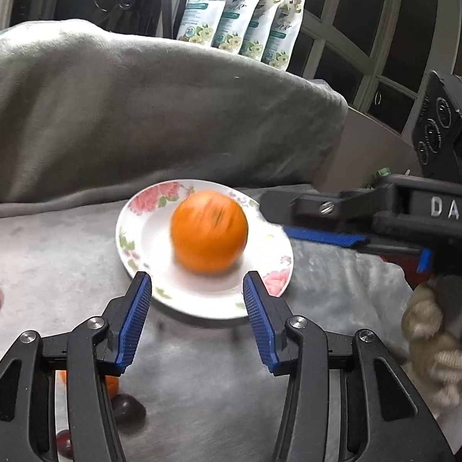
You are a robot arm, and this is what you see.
Q1. To get the dark plum sharp after focusing on the large orange near [209, 231], would the focus have to move closer in?
A1. yes

Q2. Which direction would be a mistaken instruction for sliding from the dark plum over to the large orange near [209, 231] in this image, right or left?
A2. left

Q3. Assuming the lens faces north, is the dark plum west or east of the large orange near [209, 231]?
A3. west

